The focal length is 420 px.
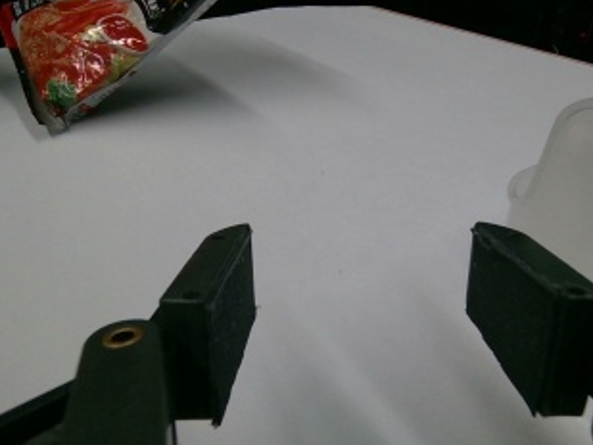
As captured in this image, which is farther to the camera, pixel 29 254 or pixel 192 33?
pixel 192 33

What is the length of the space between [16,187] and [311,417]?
0.223m

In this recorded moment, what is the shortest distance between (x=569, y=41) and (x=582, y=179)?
6.956 ft

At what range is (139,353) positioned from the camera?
2.44 inches

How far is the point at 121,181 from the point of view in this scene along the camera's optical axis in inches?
10.06

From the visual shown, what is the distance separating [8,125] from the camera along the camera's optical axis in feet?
1.062

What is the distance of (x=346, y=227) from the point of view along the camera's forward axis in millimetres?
211

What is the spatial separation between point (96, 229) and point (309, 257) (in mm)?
112

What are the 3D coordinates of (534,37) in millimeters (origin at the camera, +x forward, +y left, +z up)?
(1676, -998, 778)

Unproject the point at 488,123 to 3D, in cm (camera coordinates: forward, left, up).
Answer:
(29.7, -14.1, 7.3)

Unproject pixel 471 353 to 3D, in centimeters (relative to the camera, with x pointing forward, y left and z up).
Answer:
(15.0, -6.5, -4.9)

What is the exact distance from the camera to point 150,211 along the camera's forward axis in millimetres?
230

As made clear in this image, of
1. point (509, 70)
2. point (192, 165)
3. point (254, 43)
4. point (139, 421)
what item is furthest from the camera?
point (254, 43)

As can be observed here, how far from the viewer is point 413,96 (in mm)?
341

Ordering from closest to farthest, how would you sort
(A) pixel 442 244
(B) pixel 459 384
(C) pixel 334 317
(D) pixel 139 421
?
(D) pixel 139 421 → (B) pixel 459 384 → (C) pixel 334 317 → (A) pixel 442 244

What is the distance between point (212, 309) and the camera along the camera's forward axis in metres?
0.068

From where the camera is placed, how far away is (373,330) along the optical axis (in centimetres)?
16.1

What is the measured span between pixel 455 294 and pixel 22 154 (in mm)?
284

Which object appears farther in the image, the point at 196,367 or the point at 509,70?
the point at 509,70

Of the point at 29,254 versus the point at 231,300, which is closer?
the point at 231,300

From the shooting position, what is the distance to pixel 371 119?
0.309 metres

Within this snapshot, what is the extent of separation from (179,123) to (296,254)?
0.553ft

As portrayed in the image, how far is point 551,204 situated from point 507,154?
0.550 feet
